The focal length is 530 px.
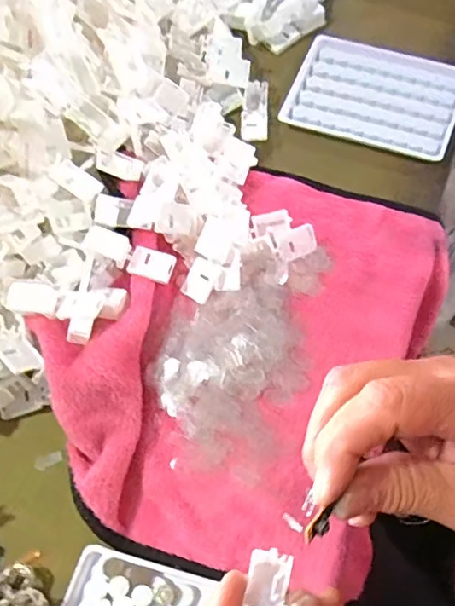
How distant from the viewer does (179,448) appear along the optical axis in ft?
1.085

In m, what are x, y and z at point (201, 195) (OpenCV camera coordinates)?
(-0.013, -0.067, 0.388)

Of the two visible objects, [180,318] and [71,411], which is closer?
[71,411]

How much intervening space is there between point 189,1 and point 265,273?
0.238 metres

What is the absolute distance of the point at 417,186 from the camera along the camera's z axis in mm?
405

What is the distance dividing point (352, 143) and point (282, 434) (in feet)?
0.767

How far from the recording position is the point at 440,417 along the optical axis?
185 mm

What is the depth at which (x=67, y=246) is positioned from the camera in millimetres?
377

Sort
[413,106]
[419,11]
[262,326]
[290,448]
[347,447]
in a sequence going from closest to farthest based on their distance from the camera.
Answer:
[347,447]
[290,448]
[262,326]
[413,106]
[419,11]

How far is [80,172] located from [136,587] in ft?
0.853

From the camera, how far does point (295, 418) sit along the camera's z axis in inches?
12.92

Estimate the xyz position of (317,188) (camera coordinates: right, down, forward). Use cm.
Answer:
(6.9, -8.0, 40.9)

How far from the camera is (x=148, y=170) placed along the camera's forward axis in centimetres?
39.5

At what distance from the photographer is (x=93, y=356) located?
33.6 centimetres

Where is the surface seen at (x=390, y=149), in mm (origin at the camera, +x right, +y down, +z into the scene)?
(126, -112, 418)

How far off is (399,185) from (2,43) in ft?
0.888

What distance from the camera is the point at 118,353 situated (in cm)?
34.0

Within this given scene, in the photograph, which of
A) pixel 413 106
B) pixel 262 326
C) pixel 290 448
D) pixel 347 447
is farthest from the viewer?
pixel 413 106

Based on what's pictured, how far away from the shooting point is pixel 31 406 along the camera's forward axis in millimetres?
365

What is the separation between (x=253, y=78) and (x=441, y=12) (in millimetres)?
187

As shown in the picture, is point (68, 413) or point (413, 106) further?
point (413, 106)

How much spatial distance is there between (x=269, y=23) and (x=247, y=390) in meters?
0.309
